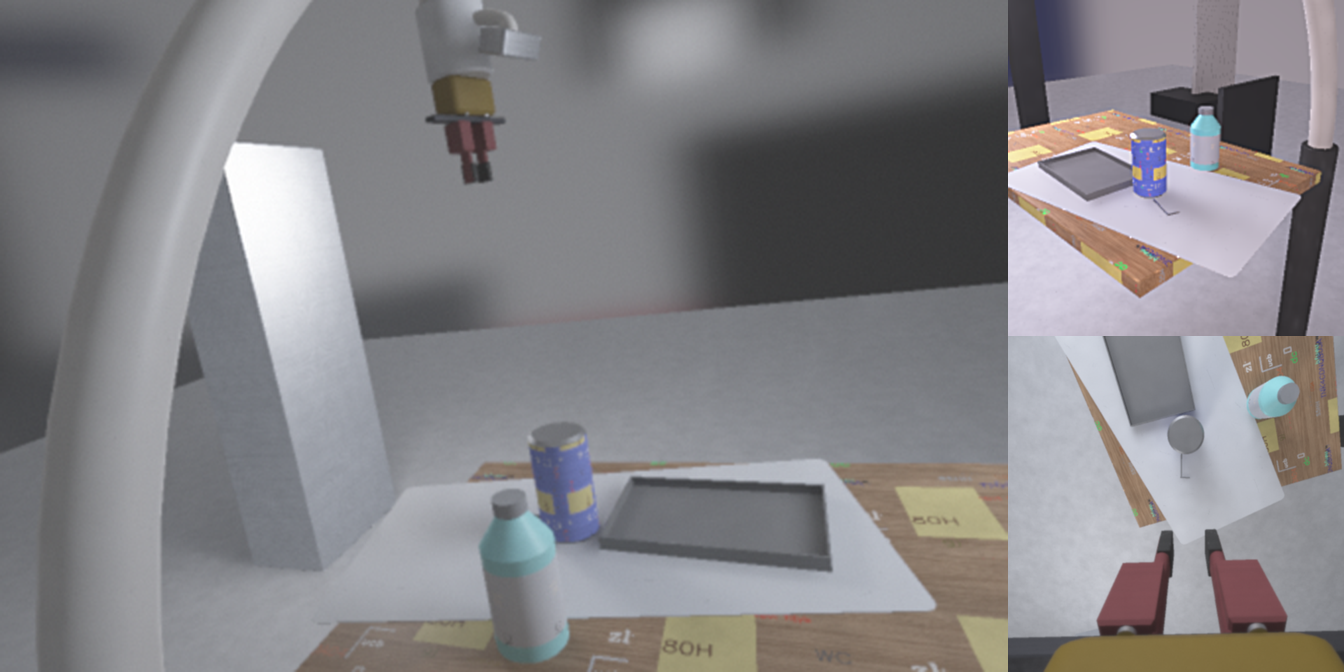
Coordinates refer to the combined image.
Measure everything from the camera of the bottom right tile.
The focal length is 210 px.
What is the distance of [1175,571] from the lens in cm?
137.4

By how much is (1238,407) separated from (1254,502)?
23.2 cm

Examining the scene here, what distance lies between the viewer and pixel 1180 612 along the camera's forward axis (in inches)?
58.51

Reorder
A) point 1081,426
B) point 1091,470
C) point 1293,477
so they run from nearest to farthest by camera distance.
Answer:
point 1293,477
point 1081,426
point 1091,470

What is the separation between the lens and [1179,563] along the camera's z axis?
1353 mm

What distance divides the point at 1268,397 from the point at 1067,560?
1.434 metres

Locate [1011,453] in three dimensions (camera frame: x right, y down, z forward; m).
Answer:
(-0.868, -0.269, 1.164)

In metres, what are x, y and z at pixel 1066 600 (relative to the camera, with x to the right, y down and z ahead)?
(-0.749, 0.668, 1.490)

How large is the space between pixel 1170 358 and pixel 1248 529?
103.3cm

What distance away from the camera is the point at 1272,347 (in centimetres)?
42.3

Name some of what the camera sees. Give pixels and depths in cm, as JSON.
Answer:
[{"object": "bottle", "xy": [1272, 398], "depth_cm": 35.3}, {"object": "can", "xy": [1185, 435], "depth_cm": 37.1}, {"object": "hex key", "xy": [1181, 468], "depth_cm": 50.9}, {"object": "tray", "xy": [1150, 376], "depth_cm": 44.8}]

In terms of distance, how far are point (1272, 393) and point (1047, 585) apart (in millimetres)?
1668

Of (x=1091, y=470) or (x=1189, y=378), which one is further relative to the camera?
(x=1091, y=470)

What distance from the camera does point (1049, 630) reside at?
1589 millimetres

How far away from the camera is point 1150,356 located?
0.436 metres

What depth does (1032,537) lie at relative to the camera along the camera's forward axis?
1333 millimetres

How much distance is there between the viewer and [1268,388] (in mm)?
358

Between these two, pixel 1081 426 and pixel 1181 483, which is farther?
pixel 1081 426
